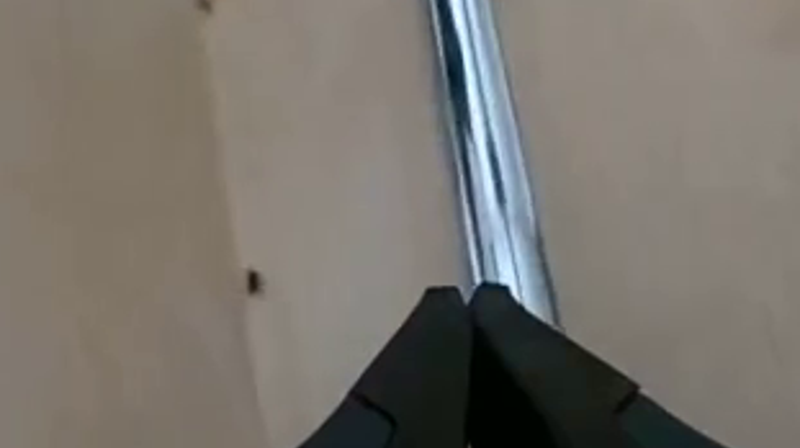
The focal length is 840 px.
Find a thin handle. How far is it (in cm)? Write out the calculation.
Position in the image: (492, 173)
Endpoints: (446, 98), (509, 85)
Apparent size = sqrt((509 - 446)^2 + (98 - 85)^2) = 64 px
True size ≈ 1.1 cm
Depth = focal length * true size / apparent size = 840 * 1.1 / 64 = 14.4 cm
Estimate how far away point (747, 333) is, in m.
0.120
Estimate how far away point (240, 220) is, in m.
0.134
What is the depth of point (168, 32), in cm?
15.2
